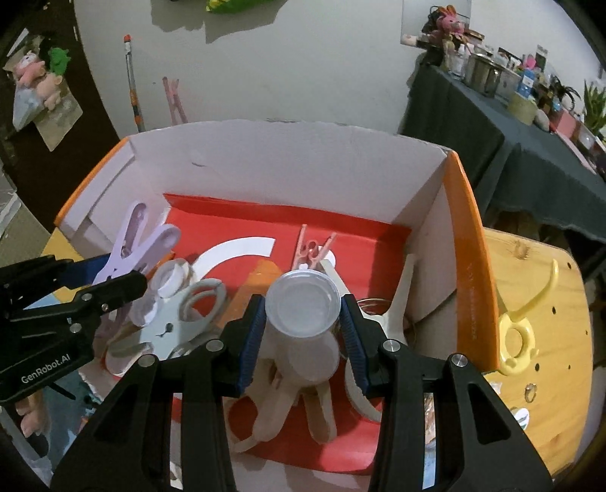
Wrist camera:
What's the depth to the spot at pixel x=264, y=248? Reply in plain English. The spot at pixel x=264, y=248 has a depth from the camera of 21.3cm.
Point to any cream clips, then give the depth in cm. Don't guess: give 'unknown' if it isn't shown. x=288, y=382, 11.3cm
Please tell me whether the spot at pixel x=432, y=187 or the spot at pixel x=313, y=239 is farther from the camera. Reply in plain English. Between the spot at pixel x=432, y=187 and the spot at pixel x=313, y=239, the one lying at greater depth is the spot at pixel x=313, y=239.
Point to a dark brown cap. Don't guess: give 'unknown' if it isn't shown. unknown
